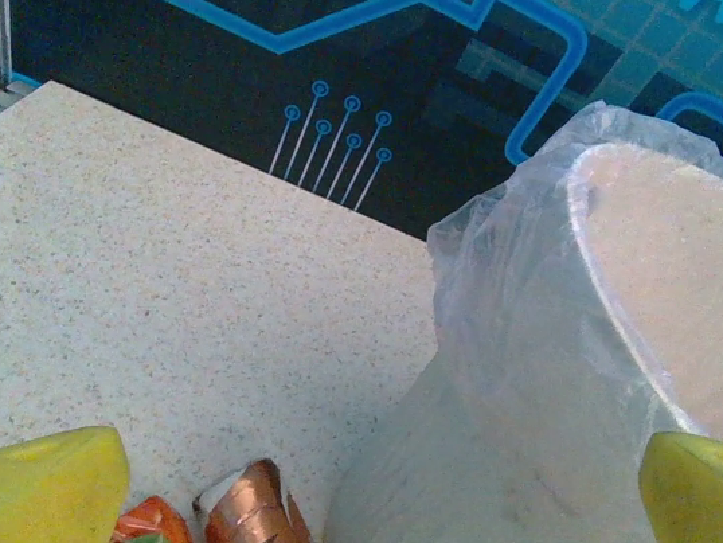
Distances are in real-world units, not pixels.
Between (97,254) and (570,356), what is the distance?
1.368ft

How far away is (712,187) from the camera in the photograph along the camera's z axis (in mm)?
288

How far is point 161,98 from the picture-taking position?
1.898 feet

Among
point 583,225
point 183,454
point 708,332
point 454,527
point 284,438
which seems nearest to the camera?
point 583,225

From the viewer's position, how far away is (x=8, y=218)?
0.44 m

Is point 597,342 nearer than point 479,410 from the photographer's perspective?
Yes

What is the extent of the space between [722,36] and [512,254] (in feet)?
1.42

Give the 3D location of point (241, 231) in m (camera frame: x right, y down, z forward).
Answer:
(-0.123, -0.041, 0.538)

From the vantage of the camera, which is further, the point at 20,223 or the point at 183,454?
the point at 20,223

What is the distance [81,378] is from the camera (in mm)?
378

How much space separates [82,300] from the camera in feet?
1.37

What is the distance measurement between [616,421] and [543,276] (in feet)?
0.18

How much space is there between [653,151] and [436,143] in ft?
1.04

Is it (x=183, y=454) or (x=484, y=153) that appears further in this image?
(x=484, y=153)

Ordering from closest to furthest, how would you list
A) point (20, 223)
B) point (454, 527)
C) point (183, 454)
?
point (454, 527) → point (183, 454) → point (20, 223)

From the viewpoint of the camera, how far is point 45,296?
408mm

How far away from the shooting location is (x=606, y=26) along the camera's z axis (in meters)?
0.47

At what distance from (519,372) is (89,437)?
128 mm

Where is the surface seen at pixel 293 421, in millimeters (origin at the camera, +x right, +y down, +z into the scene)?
(-54, 120, 422)

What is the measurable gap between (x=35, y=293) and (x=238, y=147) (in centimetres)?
27.7

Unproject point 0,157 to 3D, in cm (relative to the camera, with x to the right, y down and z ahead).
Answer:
(-32.9, -10.4, 47.9)

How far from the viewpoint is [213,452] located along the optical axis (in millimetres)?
381

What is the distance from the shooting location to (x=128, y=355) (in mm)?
403
